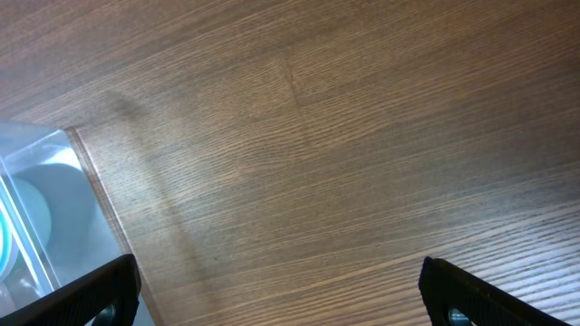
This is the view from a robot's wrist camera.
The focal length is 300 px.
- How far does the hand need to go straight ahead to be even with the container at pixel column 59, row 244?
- 7.1 in
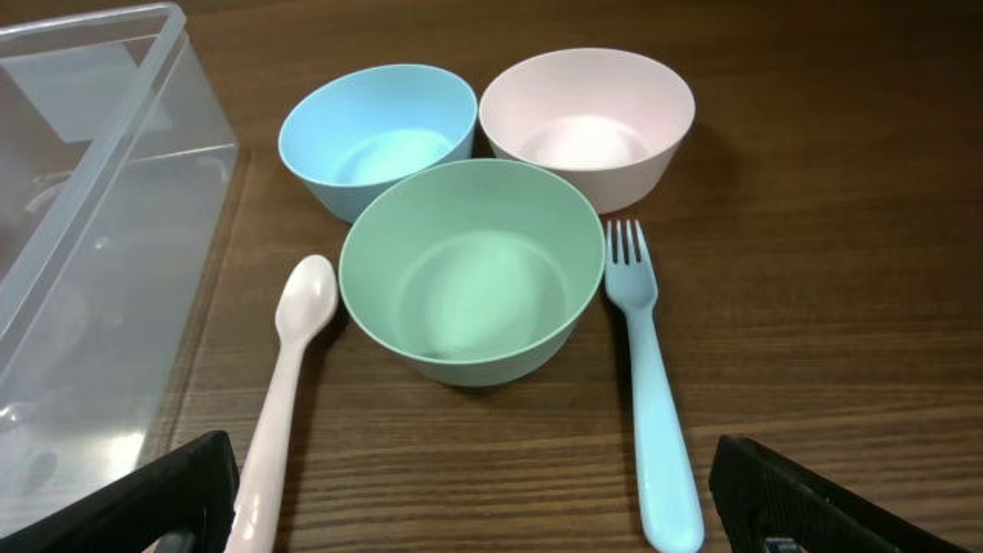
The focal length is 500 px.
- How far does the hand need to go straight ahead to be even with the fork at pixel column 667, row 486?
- 2.7 in
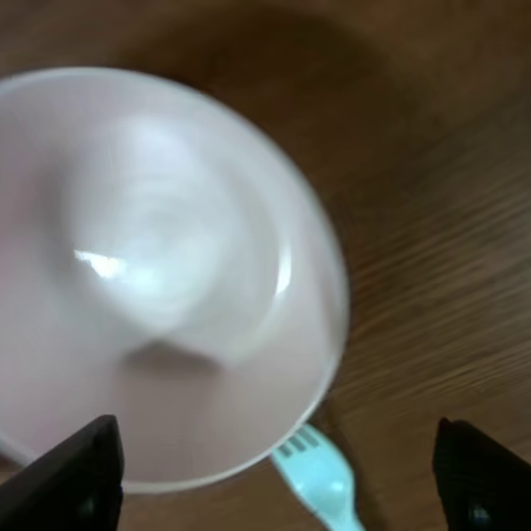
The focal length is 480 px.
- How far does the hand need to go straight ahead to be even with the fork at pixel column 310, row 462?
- 2.8 in
